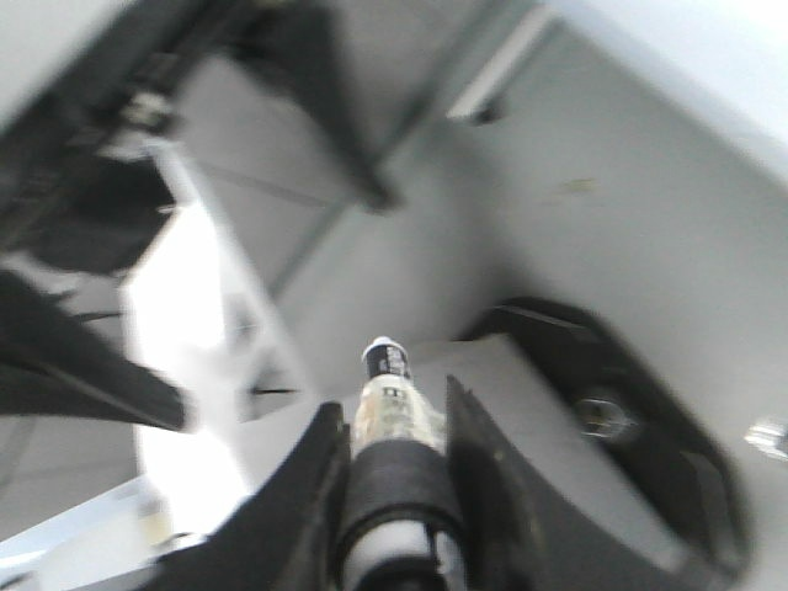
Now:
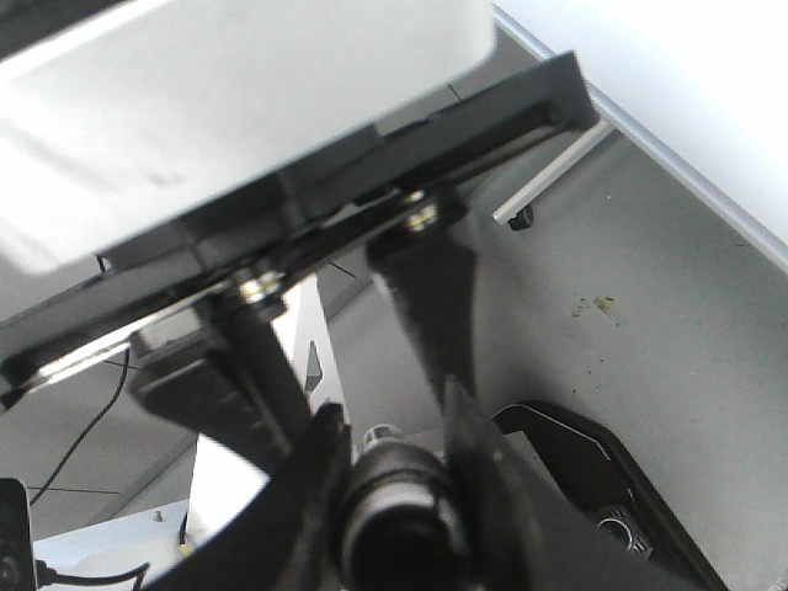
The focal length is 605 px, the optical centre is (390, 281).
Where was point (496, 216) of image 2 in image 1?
[455, 113]
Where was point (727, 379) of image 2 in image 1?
[707, 243]
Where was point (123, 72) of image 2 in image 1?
out of view
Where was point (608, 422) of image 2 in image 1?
[595, 306]
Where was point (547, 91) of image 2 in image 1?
out of view
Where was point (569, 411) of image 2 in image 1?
[555, 302]
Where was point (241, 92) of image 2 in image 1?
out of view
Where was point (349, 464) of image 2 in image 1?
on the gripper
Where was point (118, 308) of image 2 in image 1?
out of view
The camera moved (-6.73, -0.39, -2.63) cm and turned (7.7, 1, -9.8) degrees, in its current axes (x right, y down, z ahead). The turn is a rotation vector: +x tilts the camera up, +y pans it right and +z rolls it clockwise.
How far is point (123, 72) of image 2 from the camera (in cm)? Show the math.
Same point in image 1: out of view, so can't triangulate
Estimated depth ≈ 5.9 cm
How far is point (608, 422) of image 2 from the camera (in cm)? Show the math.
Same point in image 1: (595, 306)
Lens distortion: small
Without the rotation = (595, 306) rotated by (-7.7, -1, 9.8) degrees = (573, 422)
Shift in x = 573 - 608 = -35 px
Pixels from centre = 573 - 390 = 183 px
Depth = (focal length * move right - pixels from centre * move ahead) / shift = (605 * (-6.73) - 183 * (-2.63)) / (-35) = (-4071.65 - (-481.29)) / (-35) = -3590.36 / (-35) = 102.6 cm
